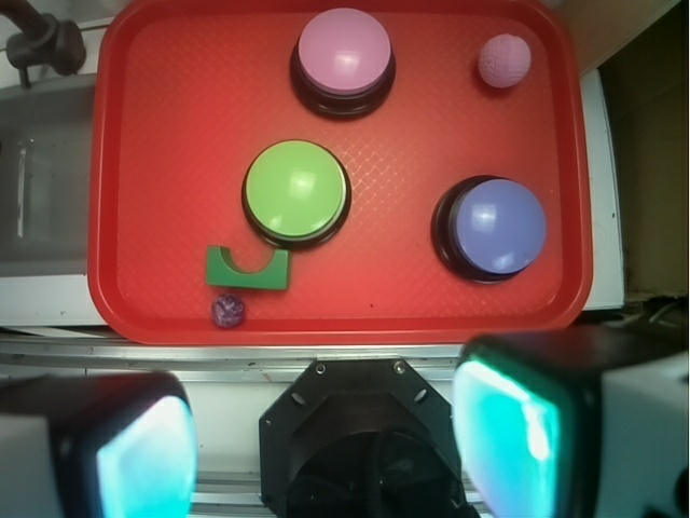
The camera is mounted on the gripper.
the green button near (294, 191) measured width	3.0 in.
the pink ball width (real)	1.6 in.
viewer distance to the red tray	11.8 in.
the purple button near (498, 227) depth value	10.3 in.
dist the purple button near (498, 227) to the pink ball near (504, 58)	5.4 in.
